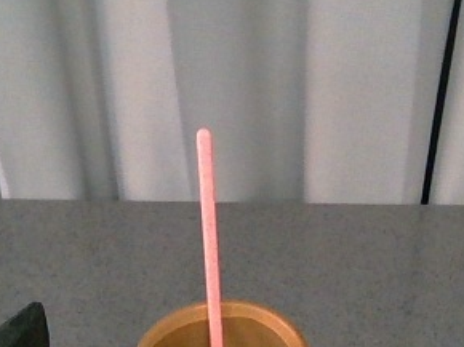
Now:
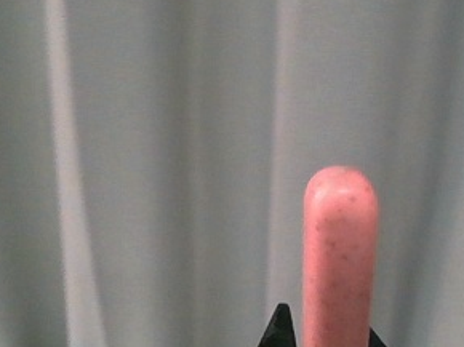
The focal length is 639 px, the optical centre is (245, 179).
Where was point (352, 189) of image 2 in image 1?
moved
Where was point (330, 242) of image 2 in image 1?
moved
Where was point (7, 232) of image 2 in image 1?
out of view
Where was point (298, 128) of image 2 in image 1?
out of view
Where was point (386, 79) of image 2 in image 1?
out of view
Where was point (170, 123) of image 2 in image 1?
out of view
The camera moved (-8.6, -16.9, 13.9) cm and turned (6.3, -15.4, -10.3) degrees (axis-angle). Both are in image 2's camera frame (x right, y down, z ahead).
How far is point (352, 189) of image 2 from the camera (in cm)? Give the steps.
In image 1: it moved, so can't triangulate
Depth by eye ~ 6.9 cm
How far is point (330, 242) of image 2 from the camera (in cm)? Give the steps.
In image 1: it moved, so can't triangulate
Depth by eye ~ 6.9 cm
